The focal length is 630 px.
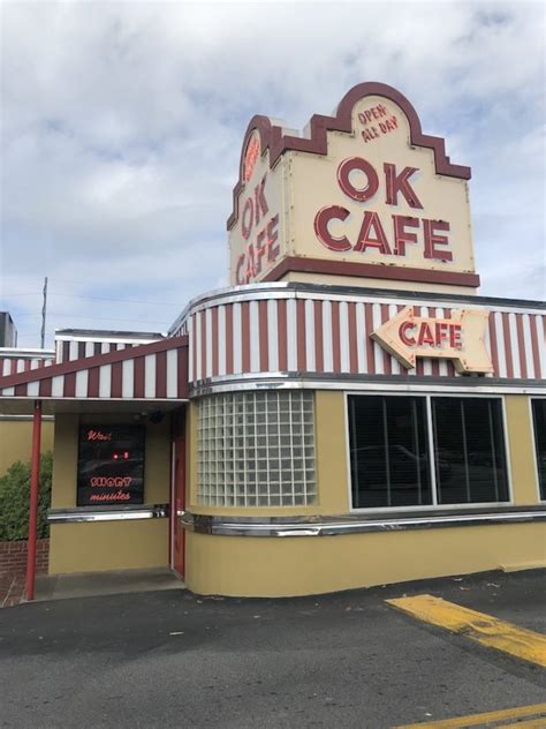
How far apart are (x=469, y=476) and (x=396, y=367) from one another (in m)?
1.86

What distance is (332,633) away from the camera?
6070 mm

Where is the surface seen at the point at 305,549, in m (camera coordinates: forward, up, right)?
(7.63, -2.25, 0.40)

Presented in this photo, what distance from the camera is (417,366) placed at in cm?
850

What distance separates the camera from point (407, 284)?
9.72 meters

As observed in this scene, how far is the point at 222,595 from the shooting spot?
7.71 meters

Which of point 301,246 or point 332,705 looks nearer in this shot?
point 332,705

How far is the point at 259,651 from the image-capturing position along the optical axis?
5648 millimetres

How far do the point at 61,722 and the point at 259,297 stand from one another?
5208mm

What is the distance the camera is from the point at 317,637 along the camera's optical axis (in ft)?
19.6

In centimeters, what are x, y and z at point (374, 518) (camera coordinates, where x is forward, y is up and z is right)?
(797, -196, 130)

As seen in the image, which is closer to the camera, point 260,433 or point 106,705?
point 106,705

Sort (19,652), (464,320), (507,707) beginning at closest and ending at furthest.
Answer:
1. (507,707)
2. (19,652)
3. (464,320)

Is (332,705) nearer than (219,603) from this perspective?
Yes

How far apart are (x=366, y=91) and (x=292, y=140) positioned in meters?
1.61

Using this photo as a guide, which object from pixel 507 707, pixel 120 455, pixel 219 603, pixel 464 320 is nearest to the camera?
pixel 507 707

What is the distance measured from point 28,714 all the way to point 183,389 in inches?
187

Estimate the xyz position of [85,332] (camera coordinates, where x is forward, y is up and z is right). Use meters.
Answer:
(12.02, 0.61, -3.60)

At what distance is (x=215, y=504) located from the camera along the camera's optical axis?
810 centimetres

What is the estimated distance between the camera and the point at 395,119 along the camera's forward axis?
32.9 feet

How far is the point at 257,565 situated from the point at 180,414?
3156mm

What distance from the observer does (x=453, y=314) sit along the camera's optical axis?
879cm

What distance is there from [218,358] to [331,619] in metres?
3.45
